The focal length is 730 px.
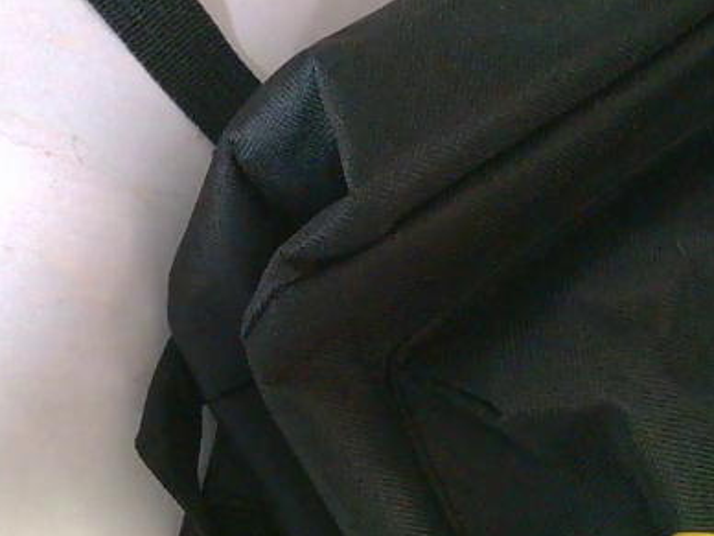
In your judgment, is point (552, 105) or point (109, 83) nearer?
point (552, 105)

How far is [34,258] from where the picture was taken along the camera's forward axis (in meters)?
0.180

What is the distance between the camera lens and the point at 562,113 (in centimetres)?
16.3

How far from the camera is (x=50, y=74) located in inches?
7.34

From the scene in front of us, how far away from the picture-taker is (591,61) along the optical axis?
6.59 inches

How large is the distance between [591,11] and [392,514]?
125 mm

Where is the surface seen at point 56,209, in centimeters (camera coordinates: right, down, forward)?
(-7.9, -1.6, 18.4)

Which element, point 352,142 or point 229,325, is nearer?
point 352,142

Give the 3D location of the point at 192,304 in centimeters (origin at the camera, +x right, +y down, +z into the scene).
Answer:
(-4.2, 0.9, 18.2)

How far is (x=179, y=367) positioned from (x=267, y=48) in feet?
0.329

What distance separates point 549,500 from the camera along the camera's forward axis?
0.557 feet

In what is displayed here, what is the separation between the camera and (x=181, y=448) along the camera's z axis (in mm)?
185

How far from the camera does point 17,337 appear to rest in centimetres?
17.6

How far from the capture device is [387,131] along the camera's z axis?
149mm

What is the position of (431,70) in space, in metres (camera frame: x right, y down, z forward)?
(0.016, -0.042, 0.159)

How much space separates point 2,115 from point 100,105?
26 mm

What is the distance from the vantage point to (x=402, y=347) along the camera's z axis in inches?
6.54

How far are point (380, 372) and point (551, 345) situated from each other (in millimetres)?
38

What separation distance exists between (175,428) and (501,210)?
0.322 feet

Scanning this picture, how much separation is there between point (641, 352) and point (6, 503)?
156 mm
